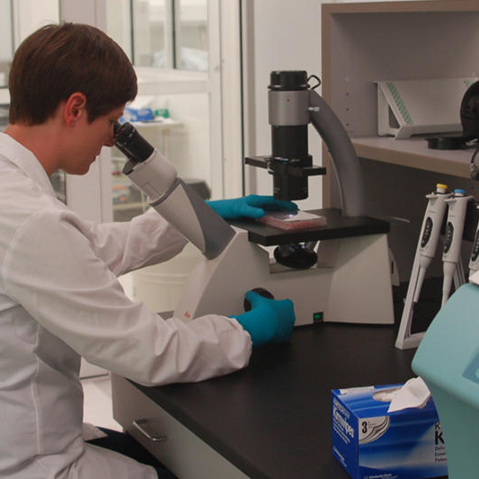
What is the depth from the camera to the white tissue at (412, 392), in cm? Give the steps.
Edge pixels: (393, 395), (431, 394)
Actual span parallel to the image plane ≈ 4.7 cm
Span in pixels = sqrt((431 - 393)^2 + (395 - 394)^2) = 38 px
Focal length ≈ 700 px
Distance = focal length * actual span / span in pixels = 700 * 4.7 / 38 = 86.6 cm
